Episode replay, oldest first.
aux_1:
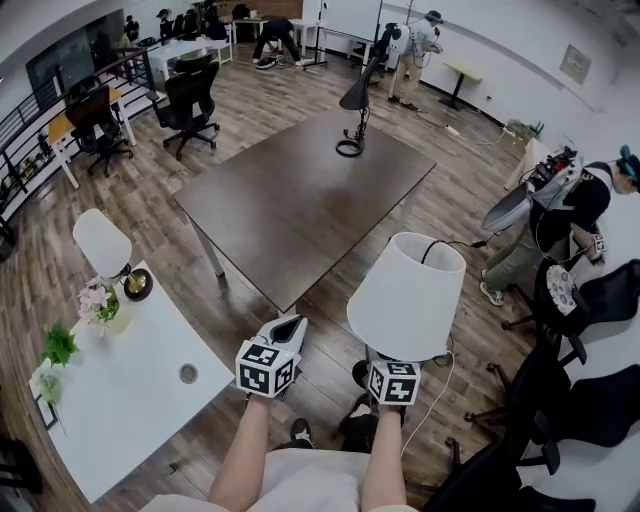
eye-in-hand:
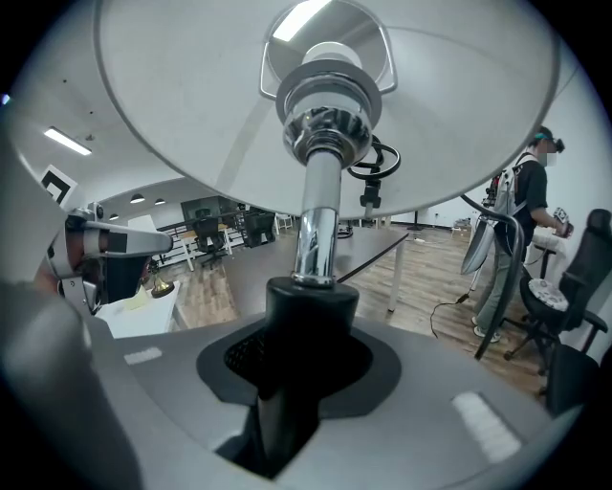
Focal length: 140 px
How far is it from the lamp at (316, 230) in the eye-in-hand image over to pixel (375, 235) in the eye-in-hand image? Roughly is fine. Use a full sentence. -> As the crow flies, the lamp at (316, 230) in the eye-in-hand image to pixel (375, 235) in the eye-in-hand image is 1.1 m.
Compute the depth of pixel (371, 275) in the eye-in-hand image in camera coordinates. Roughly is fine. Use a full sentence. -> The camera sees pixel (371, 275) in the eye-in-hand image at a depth of 1.8 m.
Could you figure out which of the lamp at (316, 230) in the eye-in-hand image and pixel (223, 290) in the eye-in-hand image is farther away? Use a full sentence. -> Of the lamp at (316, 230) in the eye-in-hand image and pixel (223, 290) in the eye-in-hand image, the more remote from the camera is pixel (223, 290) in the eye-in-hand image.
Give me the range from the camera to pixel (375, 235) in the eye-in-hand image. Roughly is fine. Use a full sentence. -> Seen from the camera, pixel (375, 235) in the eye-in-hand image lies at a depth of 1.0 m.
